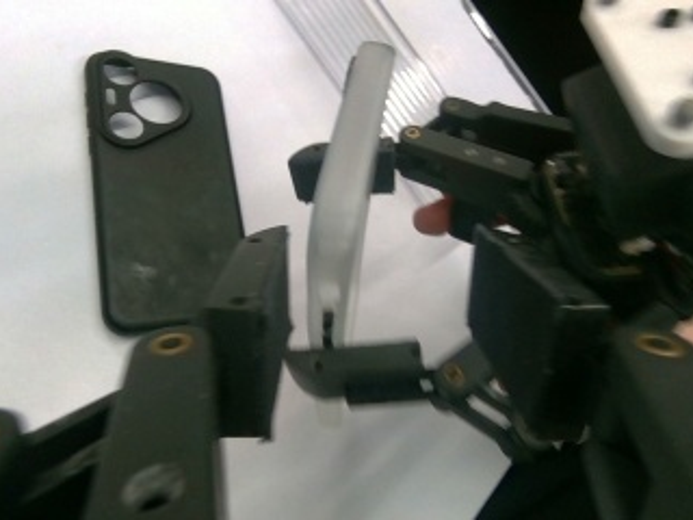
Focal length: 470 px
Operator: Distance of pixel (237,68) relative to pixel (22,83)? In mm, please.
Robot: 129 mm
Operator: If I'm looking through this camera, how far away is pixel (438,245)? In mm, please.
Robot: 355 mm
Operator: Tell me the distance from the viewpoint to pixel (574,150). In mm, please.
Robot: 171 mm
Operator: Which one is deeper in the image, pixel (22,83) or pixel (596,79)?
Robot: Pixel (22,83)
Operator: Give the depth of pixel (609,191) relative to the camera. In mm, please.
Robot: 131 mm
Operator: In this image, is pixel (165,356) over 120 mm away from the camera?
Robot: No
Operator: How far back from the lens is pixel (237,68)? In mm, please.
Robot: 320 mm
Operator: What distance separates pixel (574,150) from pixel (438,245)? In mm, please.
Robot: 187 mm
